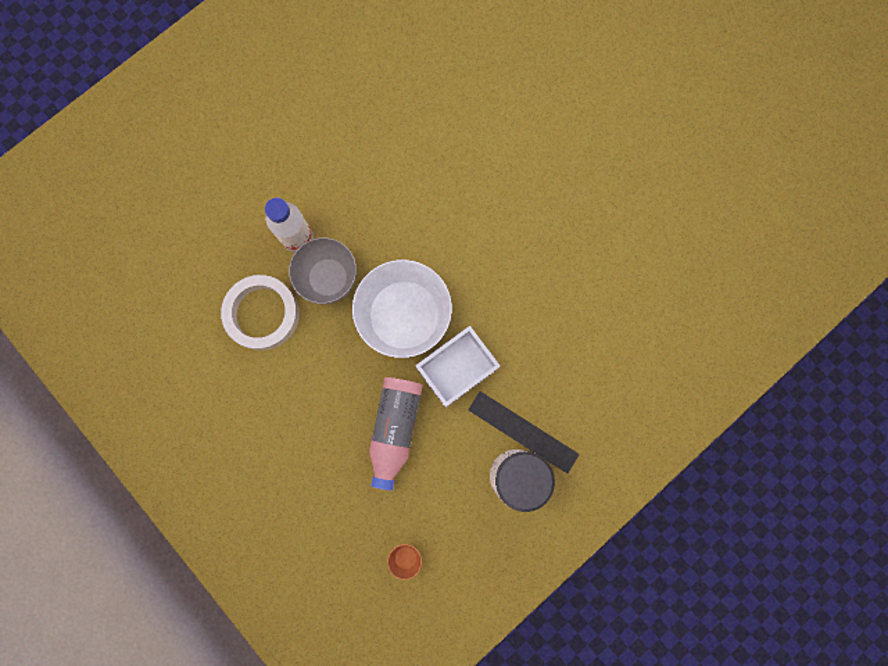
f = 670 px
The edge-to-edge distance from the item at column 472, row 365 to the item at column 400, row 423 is 7 mm.
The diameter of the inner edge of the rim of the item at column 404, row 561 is 43 mm.
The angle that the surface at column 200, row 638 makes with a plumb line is 0 deg.
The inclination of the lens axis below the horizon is 81 deg.
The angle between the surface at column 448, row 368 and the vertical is 90 deg.
